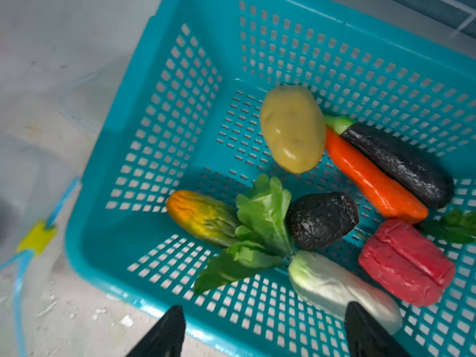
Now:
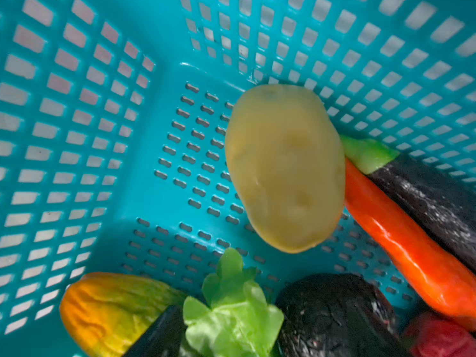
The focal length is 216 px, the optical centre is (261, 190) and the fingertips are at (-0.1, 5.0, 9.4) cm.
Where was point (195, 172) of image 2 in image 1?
[239, 140]
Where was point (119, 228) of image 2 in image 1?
[193, 172]
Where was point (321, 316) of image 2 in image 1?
[312, 202]
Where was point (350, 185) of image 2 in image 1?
[329, 141]
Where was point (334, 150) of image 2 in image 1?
[319, 118]
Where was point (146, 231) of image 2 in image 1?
[208, 174]
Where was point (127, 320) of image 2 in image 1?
[205, 206]
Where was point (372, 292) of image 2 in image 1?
[341, 194]
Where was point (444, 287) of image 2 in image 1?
[388, 197]
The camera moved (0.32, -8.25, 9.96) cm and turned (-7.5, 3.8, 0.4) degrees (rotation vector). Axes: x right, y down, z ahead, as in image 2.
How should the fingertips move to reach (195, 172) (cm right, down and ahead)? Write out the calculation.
Match in image 1: (239, 140)
Lens distortion: small
Corrected for the turn = (239, 140) rotated by (7.5, -3.8, -0.4) degrees = (223, 109)
Disparity in y = 109 - 172 = -63 px
Pixels from centre = 109 - 190 = -81 px
Depth = (focal length * move down - pixels from centre * move ahead) / disparity = (216 * (-8.25) - (-81) * 9.96) / (-63) = (-1782 - (-806.76)) / (-63) = -975.24 / (-63) = 15.5 cm
Right of the camera = (x - centre x) * depth / focal length = (195 - 261) * 15.5 / 216 = -4.7 cm
Down from the camera = (y - centre y) * depth / focal length = (172 - 190) * 15.5 / 216 = -1.3 cm
Offset = (right, down, depth) - fingertips = (-4.7, -1.3, 15.5) - (-0.1, 5.0, 9.4) = (-4.6, -6.3, 6.1) cm
Would closing now pinch that exact spot? no
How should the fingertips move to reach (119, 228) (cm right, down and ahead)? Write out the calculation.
Match in image 1: (193, 172)
Lens distortion: small
Corrected for the turn = (193, 172) rotated by (7.5, -3.8, -0.4) degrees = (175, 143)
Disparity in y = 143 - 228 = -85 px
Pixels from centre = 143 - 190 = -47 px
Depth = (focal length * move down - pixels from centre * move ahead) / disparity = (216 * (-8.25) - (-47) * 9.96) / (-85) = (-1782 - (-468.12)) / (-85) = -1313.88 / (-85) = 15.5 cm
Right of the camera: about -10.3 cm
Down from the camera: about 2.5 cm
Offset = (right, down, depth) - fingertips = (-10.3, 2.5, 15.5) - (-0.1, 5.0, 9.4) = (-10.2, -2.5, 6.1) cm
Would closing now pinch that exact spot? no
